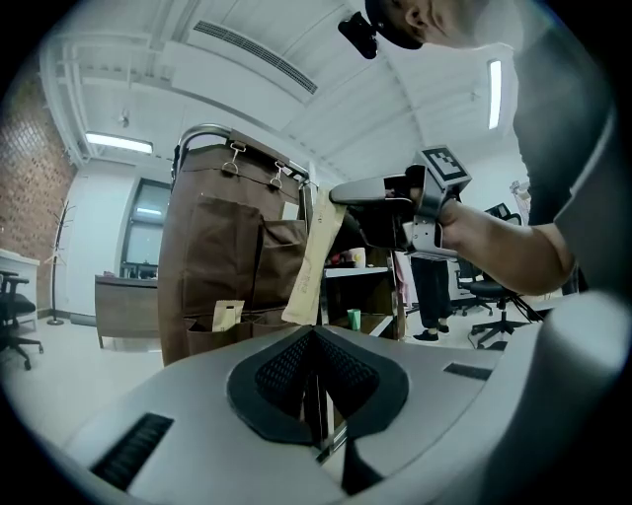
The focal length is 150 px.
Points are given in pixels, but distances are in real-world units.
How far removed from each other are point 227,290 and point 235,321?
2.03 inches

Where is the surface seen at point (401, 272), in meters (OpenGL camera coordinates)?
(0.475, -0.115, -0.753)

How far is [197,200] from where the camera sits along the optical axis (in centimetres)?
18.7

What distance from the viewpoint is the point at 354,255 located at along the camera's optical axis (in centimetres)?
62.5

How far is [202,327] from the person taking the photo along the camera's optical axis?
185 mm

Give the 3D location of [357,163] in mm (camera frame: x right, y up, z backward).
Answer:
(824, 1727, -2584)

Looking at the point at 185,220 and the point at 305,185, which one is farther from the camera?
the point at 305,185

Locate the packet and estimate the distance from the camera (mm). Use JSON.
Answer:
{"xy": [310, 261], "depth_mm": 196}

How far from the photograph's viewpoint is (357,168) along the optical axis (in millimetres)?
2724

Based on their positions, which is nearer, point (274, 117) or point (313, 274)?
point (313, 274)

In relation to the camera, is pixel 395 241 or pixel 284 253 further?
pixel 284 253

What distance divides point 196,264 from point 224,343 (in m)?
0.124

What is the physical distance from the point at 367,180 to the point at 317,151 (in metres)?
2.712

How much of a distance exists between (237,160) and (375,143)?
2746 mm

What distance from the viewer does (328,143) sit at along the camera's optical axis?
2.142 metres

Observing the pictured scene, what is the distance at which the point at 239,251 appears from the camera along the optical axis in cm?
22.5

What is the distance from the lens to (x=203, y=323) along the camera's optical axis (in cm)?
18.8

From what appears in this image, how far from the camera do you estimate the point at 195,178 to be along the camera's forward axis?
20.5cm
